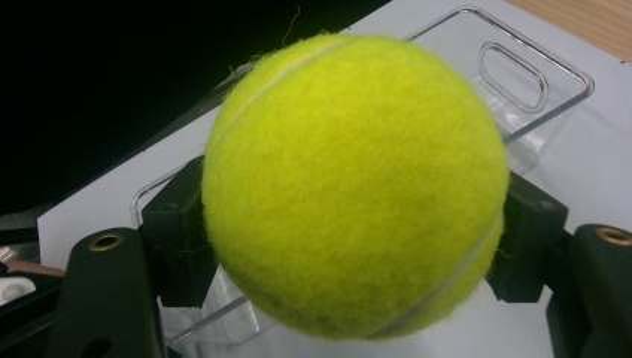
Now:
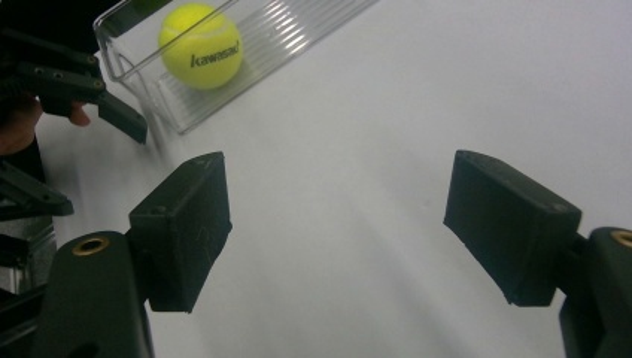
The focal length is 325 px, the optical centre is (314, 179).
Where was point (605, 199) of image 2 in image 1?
out of view
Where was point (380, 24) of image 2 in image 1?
hidden
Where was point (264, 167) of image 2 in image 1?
out of view
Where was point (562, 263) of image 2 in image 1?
on the gripper
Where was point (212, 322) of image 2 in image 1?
out of view
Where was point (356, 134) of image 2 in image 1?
out of view
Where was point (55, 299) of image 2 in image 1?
on the gripper
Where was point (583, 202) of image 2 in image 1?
out of view
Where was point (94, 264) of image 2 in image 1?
on the gripper
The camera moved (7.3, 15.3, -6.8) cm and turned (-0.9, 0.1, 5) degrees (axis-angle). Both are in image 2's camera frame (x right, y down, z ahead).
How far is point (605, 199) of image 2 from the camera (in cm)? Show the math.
In image 1: out of view, so can't triangulate
Depth ~ 16.9 cm
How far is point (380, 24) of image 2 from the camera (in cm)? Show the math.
In image 1: hidden, so can't triangulate
Depth ~ 27.9 cm
